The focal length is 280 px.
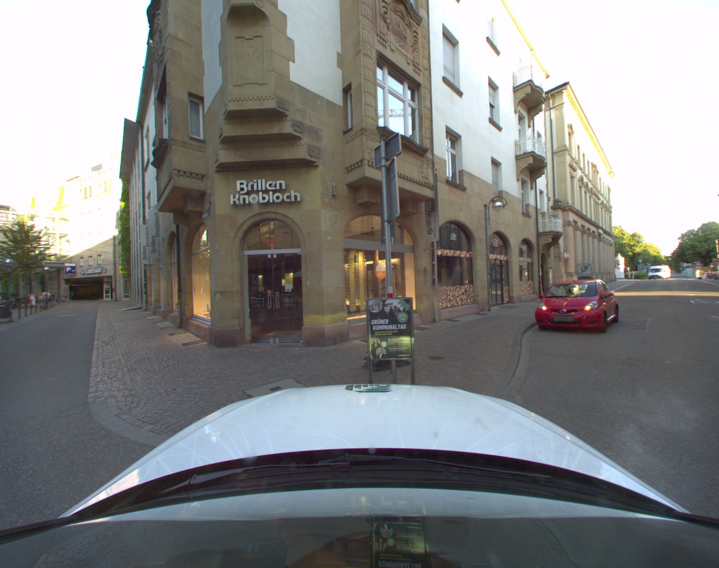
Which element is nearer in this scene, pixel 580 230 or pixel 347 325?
pixel 347 325

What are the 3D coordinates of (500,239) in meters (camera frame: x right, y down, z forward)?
(7.69, -2.36, 15.00)

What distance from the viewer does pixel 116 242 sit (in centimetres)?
3508

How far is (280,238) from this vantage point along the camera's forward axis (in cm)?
1006

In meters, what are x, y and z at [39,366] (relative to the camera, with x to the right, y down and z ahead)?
(-6.60, 1.67, 5.95)

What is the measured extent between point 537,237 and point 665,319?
9.64m

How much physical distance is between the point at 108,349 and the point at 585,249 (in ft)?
122

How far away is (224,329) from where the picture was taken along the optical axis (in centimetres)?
676

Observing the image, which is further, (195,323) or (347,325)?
(195,323)

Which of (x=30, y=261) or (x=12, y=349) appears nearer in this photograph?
(x=12, y=349)

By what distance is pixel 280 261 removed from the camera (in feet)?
79.7

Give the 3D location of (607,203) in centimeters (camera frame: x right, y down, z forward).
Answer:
(3525, -1122, 3877)

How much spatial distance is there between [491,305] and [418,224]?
6718 millimetres

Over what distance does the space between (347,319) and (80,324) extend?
13829 millimetres

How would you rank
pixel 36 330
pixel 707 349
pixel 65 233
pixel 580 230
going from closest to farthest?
pixel 707 349 → pixel 36 330 → pixel 580 230 → pixel 65 233

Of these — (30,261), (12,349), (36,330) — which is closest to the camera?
(12,349)

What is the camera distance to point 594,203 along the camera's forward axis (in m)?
32.5

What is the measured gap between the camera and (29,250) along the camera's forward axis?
29227 mm

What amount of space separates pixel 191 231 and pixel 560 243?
2624 centimetres

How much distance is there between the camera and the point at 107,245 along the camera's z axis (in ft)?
118

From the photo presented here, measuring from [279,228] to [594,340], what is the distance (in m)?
8.52

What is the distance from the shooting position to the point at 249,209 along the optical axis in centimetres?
670

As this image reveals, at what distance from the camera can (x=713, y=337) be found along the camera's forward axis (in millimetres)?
6200
